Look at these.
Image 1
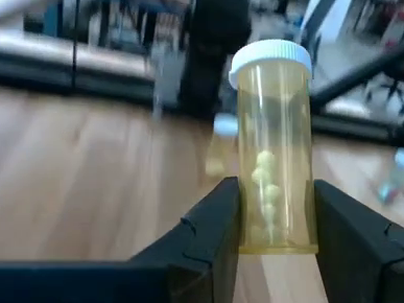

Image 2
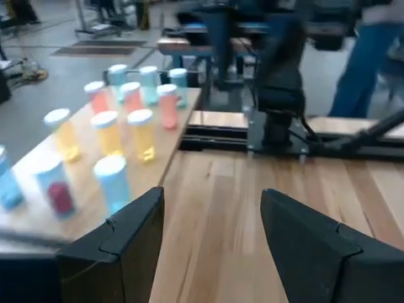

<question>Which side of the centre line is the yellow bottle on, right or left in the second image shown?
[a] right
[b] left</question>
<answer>[b]</answer>
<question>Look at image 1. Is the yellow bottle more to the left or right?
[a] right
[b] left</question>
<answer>[a]</answer>
